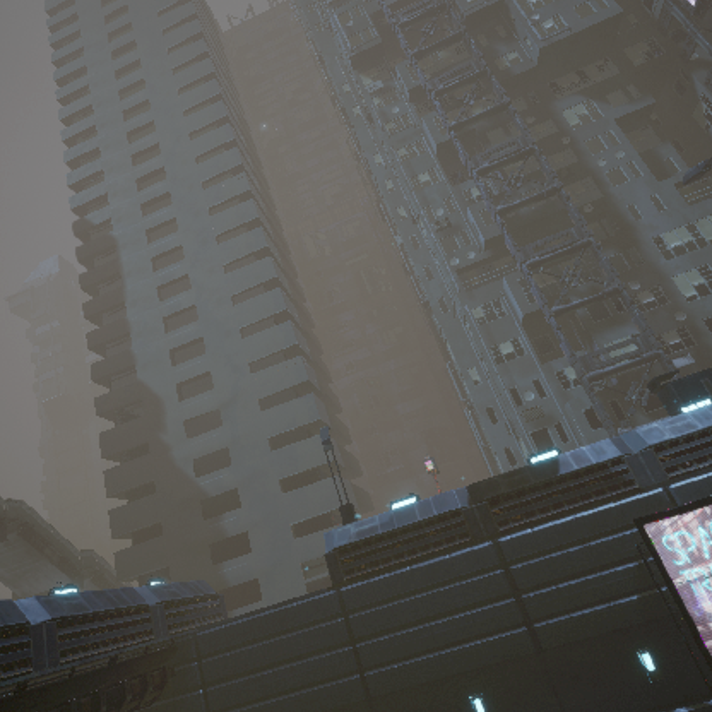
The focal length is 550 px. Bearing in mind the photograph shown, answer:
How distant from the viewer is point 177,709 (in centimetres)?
2016

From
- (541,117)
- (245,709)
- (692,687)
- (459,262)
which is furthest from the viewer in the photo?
(541,117)

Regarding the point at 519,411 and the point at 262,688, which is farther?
the point at 519,411

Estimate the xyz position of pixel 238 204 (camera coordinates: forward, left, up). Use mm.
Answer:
(45138, 10007, 12760)

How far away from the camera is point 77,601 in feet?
54.2

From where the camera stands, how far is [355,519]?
23.9 m

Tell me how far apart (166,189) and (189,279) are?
956 centimetres

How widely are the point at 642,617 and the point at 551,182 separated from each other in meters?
27.7

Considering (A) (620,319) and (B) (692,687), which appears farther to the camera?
(A) (620,319)

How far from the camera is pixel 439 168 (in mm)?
41987

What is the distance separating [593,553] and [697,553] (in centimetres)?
308

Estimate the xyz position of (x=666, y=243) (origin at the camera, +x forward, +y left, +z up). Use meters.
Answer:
(37.33, -19.78, 7.26)

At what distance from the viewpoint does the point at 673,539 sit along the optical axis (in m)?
19.2

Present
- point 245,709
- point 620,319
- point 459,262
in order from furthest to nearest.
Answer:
point 459,262, point 620,319, point 245,709

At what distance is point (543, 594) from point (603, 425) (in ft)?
51.3

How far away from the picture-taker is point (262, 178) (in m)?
58.2

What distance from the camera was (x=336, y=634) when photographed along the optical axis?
65.7 feet

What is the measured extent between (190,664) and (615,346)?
27.6m

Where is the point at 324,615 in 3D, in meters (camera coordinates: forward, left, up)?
(20.30, 1.26, -9.55)

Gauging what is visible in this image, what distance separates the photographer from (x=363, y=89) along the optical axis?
153 ft

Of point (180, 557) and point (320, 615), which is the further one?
point (180, 557)

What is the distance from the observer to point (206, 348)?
41241 mm

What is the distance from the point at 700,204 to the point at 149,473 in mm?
41544
